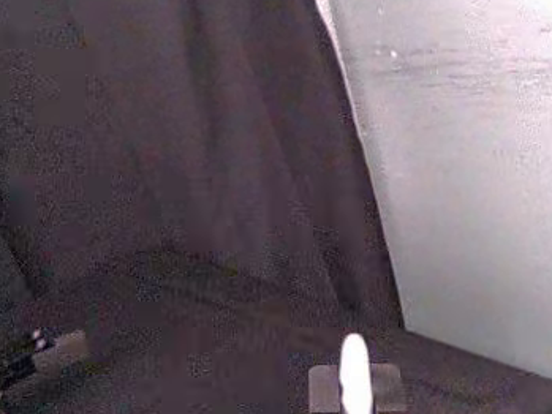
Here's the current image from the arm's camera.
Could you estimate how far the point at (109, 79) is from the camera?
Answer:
32.0 inches
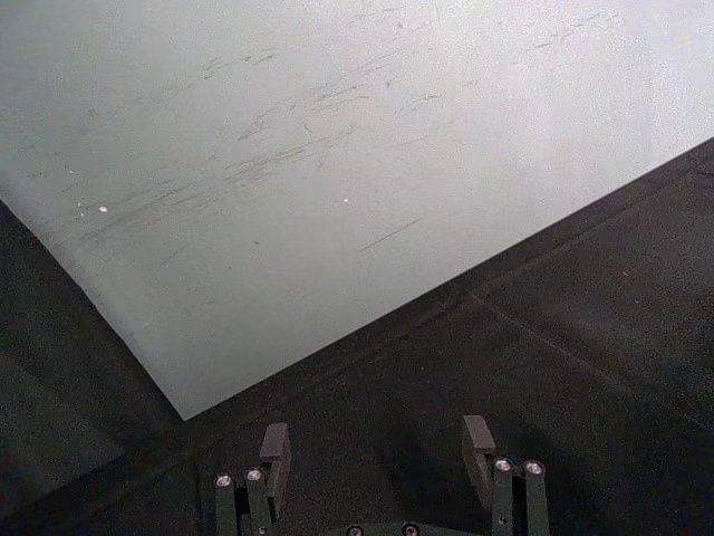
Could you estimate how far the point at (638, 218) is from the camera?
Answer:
17.5 inches
